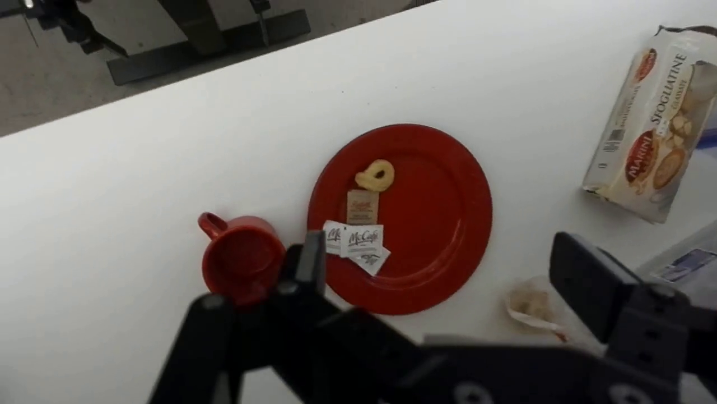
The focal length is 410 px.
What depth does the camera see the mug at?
0.507m
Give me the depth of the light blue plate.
I can't find the light blue plate in this picture.
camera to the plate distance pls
0.573m
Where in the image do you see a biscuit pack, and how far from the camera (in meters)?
(652,129), 0.542m
